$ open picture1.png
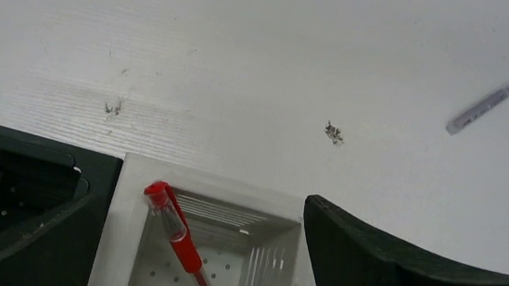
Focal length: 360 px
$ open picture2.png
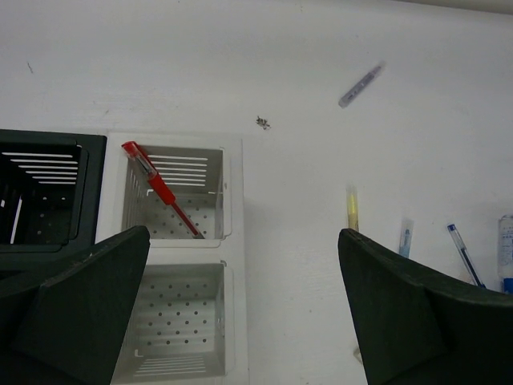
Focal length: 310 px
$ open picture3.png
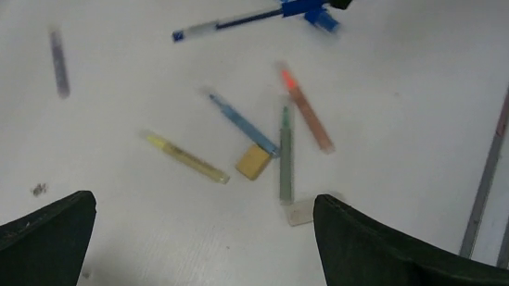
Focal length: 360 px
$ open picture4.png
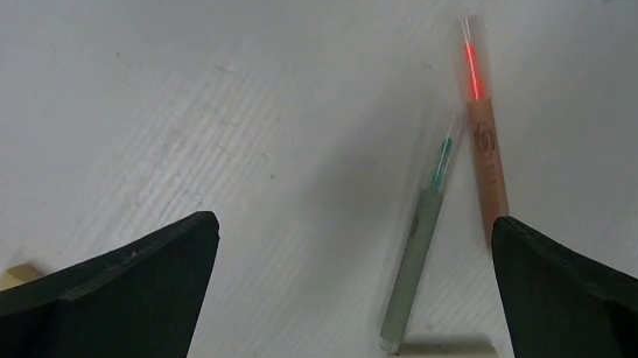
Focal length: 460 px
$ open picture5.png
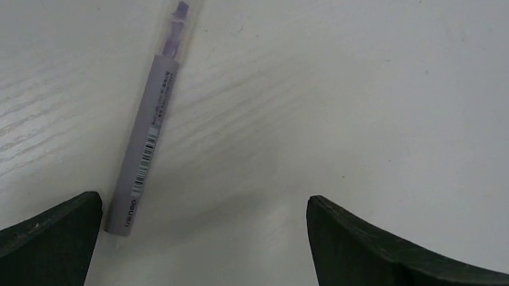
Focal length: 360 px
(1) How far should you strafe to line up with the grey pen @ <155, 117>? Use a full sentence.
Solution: The horizontal offset in the image from the tool tip to the grey pen @ <155, 117> is 19 millimeters left.
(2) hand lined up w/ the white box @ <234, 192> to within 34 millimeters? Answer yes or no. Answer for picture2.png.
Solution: No
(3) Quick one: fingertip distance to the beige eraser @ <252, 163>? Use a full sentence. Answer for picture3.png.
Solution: Distance from the claw tips to the beige eraser @ <252, 163> is estimated at 230 millimeters.
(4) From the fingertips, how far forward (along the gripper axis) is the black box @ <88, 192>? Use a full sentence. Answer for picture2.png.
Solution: Measured along the approach axis, the fingertips are short of the black box @ <88, 192> by 64 millimeters.
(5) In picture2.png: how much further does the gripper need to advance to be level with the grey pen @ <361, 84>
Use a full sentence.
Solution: For the fingertips to be even with the grey pen @ <361, 84>, the arm must advance 344 millimeters.
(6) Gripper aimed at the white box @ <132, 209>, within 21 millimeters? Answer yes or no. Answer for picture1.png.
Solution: No
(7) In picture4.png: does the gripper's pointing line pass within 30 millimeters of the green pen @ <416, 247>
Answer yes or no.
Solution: No
